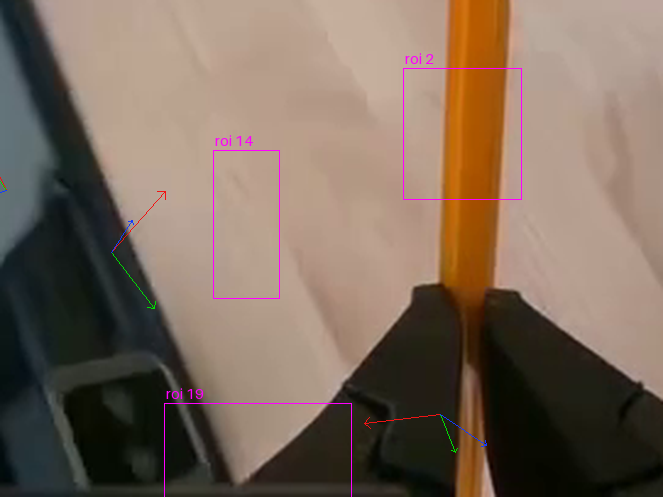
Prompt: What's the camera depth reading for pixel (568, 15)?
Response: 19.9 cm

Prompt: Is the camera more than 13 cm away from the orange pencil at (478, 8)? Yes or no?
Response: no

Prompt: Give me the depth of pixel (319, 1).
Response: 24.1 cm

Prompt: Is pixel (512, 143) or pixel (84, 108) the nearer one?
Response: pixel (512, 143)

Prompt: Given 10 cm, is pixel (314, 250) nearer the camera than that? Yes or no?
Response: no

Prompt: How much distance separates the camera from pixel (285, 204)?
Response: 24.7 cm

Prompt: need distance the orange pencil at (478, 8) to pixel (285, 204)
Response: 16.3 cm

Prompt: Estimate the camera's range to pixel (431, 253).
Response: 22.0 cm

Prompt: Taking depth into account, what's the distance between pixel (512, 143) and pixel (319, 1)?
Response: 7.8 cm

